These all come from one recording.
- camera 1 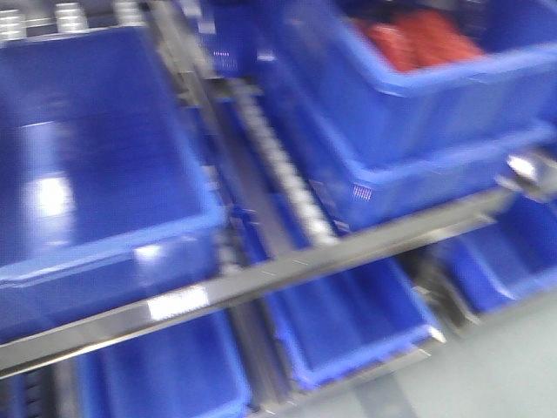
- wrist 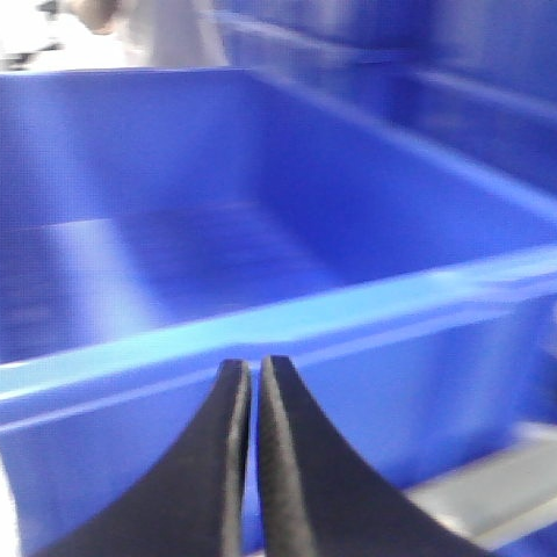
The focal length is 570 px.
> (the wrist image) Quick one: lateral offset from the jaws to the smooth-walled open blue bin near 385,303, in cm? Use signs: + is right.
+5.7
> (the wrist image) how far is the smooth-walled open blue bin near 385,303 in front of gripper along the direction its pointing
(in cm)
12.0
